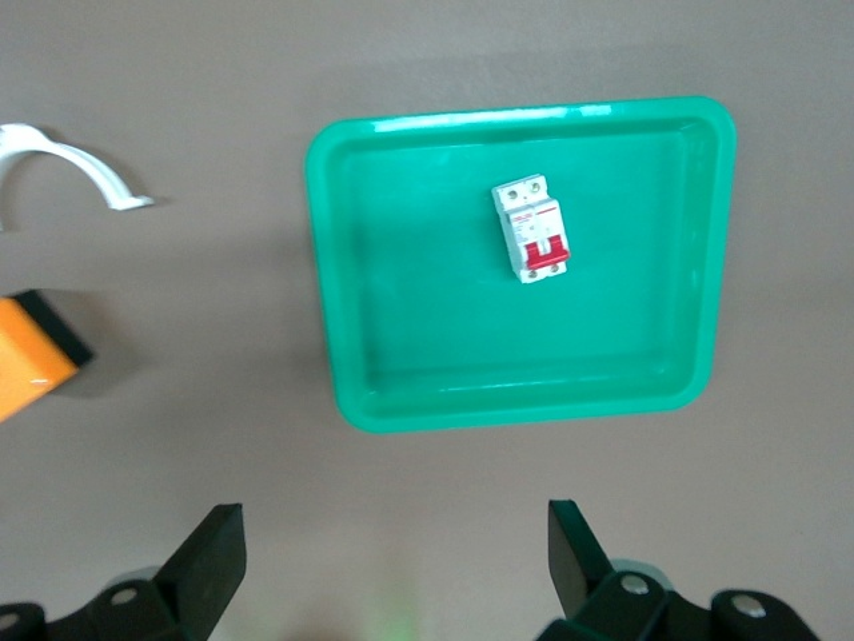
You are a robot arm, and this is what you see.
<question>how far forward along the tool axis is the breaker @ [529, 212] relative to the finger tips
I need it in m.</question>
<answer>0.219</answer>
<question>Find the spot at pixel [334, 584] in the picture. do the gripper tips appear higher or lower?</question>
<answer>higher</answer>
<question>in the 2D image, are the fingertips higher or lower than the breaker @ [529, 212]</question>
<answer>lower</answer>
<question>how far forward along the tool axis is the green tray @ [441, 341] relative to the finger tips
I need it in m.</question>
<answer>0.307</answer>
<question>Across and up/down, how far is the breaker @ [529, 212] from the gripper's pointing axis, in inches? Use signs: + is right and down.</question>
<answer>(3.3, -4.5)</answer>
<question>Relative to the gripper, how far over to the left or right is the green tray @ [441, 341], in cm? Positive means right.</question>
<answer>2.4</answer>
